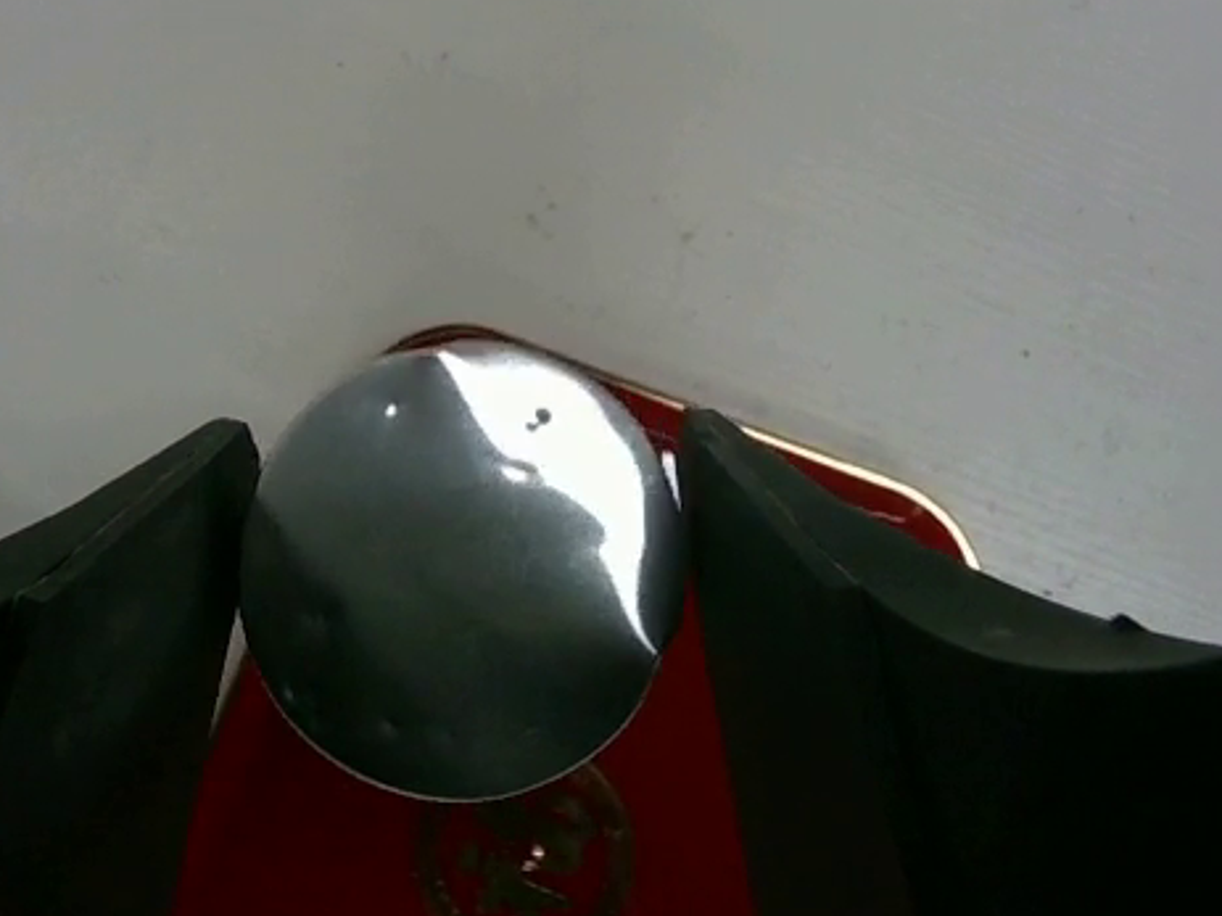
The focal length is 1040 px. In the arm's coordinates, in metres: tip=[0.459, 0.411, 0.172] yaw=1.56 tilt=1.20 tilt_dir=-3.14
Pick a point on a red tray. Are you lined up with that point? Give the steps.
Red tray: at (632, 843)
Where the gripper would land if lowered vertically: (463, 439)
Offset right in the picture ≈ 0.032 m
Offset up in the picture ≈ -0.075 m
Picture right, in the arm's axes = (cos(yaw), sin(yaw)) = (cos(1.56), sin(1.56)) = (0.011, 1.000)
Picture up, in the arm's axes = (-sin(yaw), cos(yaw)) = (-1.000, 0.011)
Move = offset right × picture right + offset up × picture up = 0.032 × (0.011, 1.000) + (-0.075) × (-1.000, 0.011) = (0.075, 0.031) m
Target = tip + move = (0.459, 0.411) + (0.075, 0.031) = (0.534, 0.442) m
Length of the move = √(0.075² + 0.031²) = 0.081 m
Lined up (within 0.02 m)? 0.081 ≥ 0.02, so no
